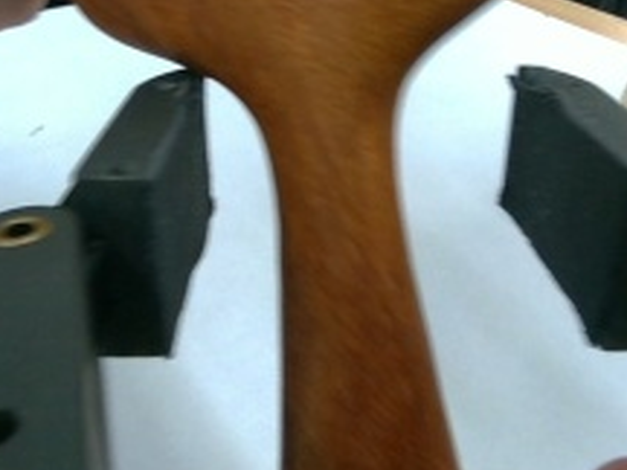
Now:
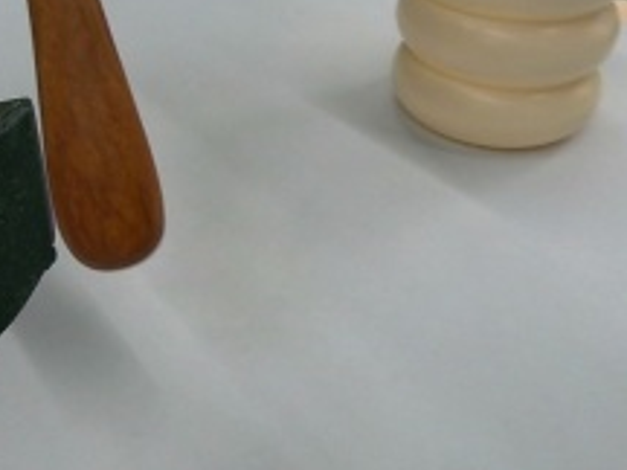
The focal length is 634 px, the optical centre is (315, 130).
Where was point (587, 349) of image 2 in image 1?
out of view
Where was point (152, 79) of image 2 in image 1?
hidden
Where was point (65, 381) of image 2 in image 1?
out of view
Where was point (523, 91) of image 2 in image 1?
out of view
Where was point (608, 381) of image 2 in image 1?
out of view
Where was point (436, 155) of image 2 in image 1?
out of view
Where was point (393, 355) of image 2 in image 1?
out of view
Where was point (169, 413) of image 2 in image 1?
out of view
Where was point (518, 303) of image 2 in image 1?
out of view
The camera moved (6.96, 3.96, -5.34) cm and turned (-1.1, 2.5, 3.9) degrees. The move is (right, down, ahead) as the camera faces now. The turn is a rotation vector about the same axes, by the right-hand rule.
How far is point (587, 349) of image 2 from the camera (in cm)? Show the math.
In image 1: out of view, so can't triangulate
Depth ≈ 20.5 cm
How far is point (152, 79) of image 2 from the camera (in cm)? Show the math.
In image 1: hidden, so can't triangulate
Depth ≈ 35.2 cm
